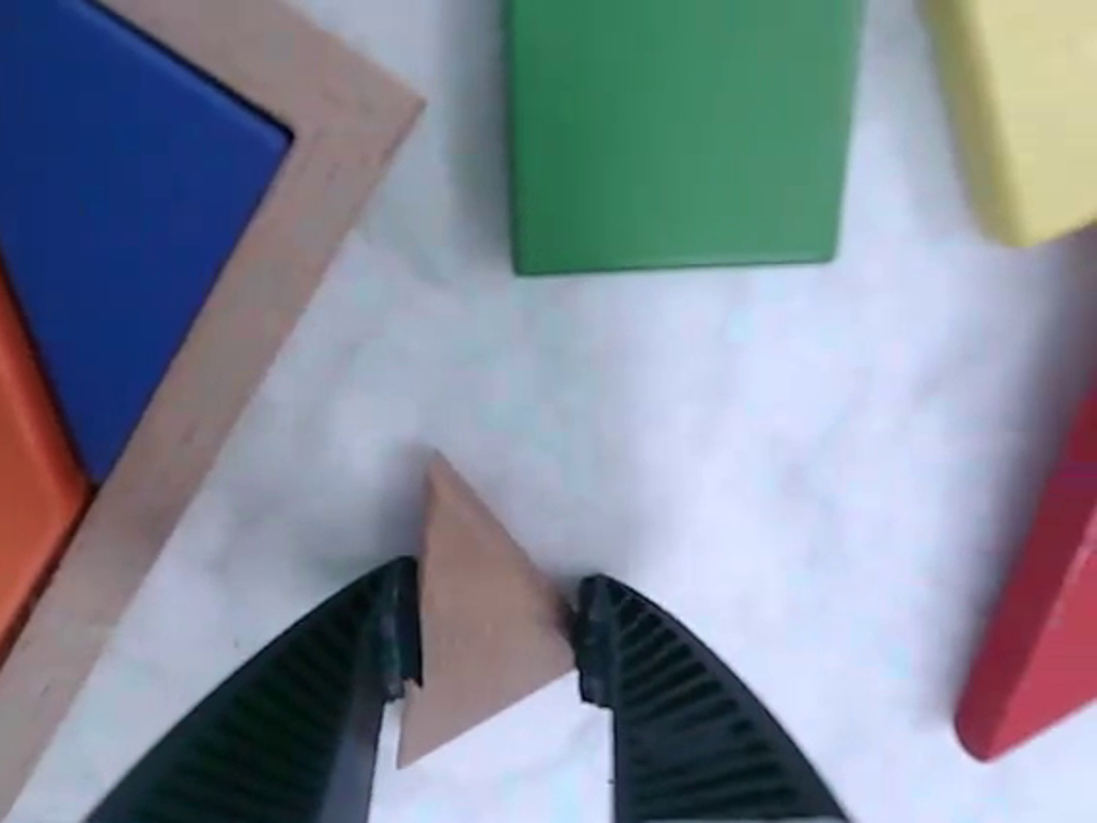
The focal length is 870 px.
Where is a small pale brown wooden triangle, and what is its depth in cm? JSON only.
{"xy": [475, 613], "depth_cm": 11.4}
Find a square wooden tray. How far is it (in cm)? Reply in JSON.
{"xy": [259, 328], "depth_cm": 9.8}
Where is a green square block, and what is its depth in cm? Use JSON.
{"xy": [673, 126], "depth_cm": 8.7}
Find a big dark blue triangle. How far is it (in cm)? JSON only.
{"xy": [97, 193], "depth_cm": 9.2}
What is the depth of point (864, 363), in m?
0.11
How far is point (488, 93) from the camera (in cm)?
9.4
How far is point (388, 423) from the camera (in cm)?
11.0
